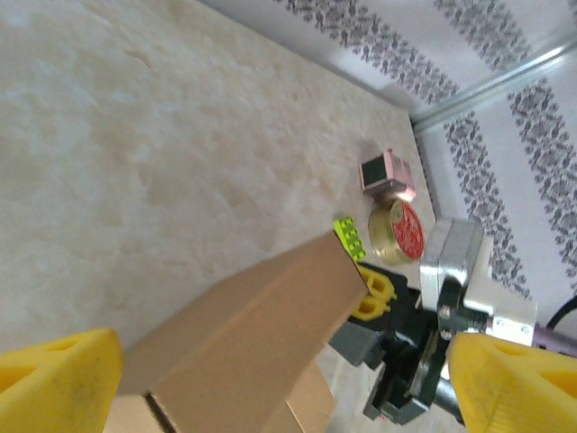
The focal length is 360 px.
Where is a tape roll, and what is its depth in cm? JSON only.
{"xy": [400, 231], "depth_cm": 52.6}
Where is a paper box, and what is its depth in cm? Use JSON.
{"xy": [252, 333], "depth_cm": 16.8}
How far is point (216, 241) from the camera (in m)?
0.351
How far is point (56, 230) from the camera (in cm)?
25.9
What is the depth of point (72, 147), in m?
0.283
